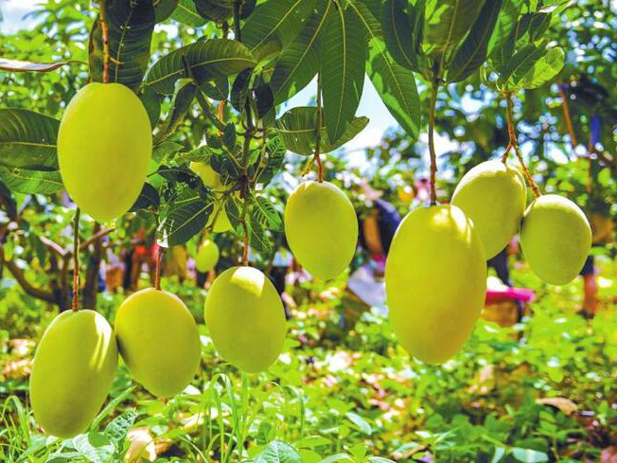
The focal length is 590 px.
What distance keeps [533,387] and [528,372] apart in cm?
28

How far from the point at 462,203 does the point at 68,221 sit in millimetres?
1970

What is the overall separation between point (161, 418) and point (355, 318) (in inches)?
78.3

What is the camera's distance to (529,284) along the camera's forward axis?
4.37 meters

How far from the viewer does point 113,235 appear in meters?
2.07

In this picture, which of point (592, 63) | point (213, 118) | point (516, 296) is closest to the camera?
point (213, 118)

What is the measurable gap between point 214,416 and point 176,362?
102cm

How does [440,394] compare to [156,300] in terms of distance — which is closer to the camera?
[156,300]

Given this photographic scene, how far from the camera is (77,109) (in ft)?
1.17

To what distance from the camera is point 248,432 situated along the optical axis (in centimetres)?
130

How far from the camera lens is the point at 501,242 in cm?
50

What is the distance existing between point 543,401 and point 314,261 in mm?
1480

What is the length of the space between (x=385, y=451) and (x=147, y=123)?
1444mm

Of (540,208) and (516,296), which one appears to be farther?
(516,296)

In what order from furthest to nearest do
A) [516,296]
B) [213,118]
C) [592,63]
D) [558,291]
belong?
[558,291] > [516,296] > [592,63] > [213,118]

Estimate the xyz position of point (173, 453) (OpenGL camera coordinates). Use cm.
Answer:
(-33, -54, -144)

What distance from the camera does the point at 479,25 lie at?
38 centimetres

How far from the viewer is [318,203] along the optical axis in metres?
0.53

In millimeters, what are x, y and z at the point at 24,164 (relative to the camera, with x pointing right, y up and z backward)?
(-197, 47, -406)

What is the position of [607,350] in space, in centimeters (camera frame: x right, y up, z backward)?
(101, -41, -203)

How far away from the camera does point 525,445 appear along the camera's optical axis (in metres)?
1.47

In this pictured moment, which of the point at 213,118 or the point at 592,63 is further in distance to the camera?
the point at 592,63

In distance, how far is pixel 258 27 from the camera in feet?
1.68
